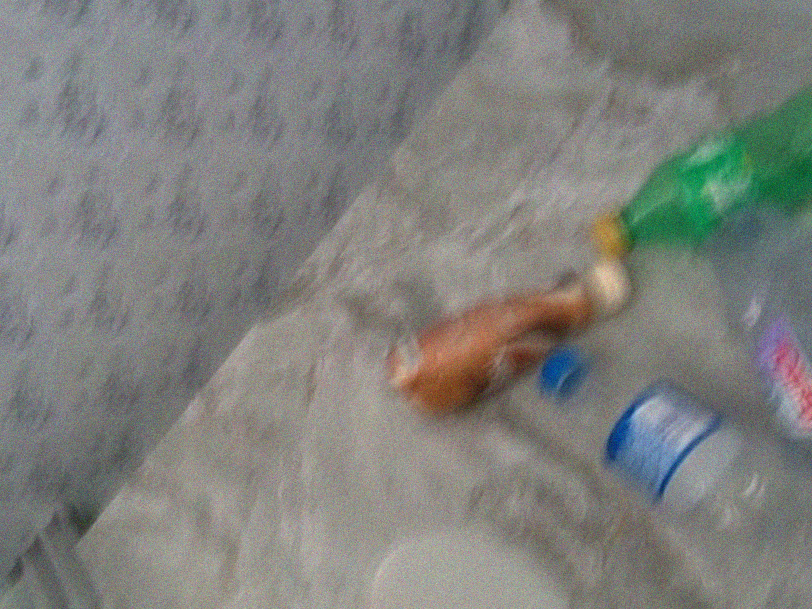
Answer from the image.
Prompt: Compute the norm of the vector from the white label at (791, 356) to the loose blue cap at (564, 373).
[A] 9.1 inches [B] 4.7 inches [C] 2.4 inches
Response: [B] 4.7 inches

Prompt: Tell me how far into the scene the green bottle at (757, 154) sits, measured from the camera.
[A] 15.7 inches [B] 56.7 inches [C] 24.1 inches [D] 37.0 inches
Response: [A] 15.7 inches

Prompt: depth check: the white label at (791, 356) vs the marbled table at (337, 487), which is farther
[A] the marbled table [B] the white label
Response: [A] the marbled table

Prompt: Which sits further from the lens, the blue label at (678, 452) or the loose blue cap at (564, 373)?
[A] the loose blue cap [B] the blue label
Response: [A] the loose blue cap

